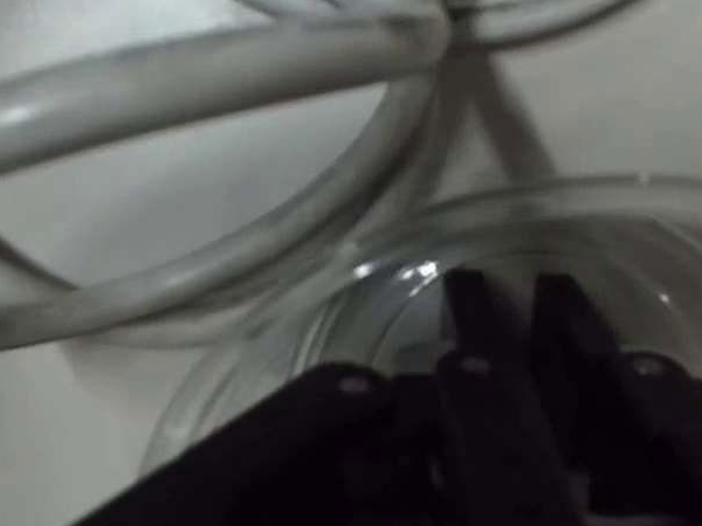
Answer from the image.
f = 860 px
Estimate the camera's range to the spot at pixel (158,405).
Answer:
approx. 186mm
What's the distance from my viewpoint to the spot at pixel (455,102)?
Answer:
approx. 167mm
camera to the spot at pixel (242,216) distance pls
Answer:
approx. 175mm
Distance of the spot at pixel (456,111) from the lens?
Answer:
approx. 168mm
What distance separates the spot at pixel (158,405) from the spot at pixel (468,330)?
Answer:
approx. 78mm
